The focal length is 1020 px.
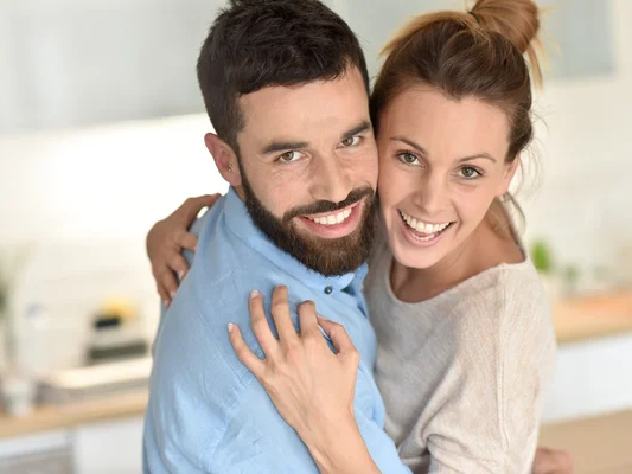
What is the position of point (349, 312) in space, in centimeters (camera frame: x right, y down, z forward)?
(5, 12, 164)

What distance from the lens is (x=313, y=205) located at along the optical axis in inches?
58.8

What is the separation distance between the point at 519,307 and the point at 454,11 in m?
0.53

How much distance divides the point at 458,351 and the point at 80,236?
7.68ft

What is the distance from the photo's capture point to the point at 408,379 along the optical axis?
1.72 meters

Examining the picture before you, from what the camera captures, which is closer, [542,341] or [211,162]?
[542,341]

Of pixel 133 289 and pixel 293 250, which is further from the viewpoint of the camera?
pixel 133 289

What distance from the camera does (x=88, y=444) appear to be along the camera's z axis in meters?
3.13

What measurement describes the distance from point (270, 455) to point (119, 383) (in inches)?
74.7

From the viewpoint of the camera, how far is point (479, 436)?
1.59 m

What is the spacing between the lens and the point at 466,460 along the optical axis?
1585 millimetres

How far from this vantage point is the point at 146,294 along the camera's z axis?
3.80 meters

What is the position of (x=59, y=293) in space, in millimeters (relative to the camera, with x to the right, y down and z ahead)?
(-931, 205, 3724)

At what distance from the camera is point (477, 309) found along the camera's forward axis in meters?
1.65

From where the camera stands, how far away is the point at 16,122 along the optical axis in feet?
11.2

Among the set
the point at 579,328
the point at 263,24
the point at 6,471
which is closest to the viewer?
the point at 263,24

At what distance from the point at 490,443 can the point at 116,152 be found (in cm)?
240

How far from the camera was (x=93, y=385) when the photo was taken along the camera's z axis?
3.20 metres

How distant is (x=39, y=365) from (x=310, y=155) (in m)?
2.40

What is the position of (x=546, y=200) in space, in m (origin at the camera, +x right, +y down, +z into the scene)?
(0.96, -0.15, 4.27)

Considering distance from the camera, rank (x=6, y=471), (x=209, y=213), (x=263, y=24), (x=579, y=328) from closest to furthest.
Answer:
(x=263, y=24) → (x=209, y=213) → (x=6, y=471) → (x=579, y=328)

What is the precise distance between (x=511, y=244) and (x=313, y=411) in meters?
0.57
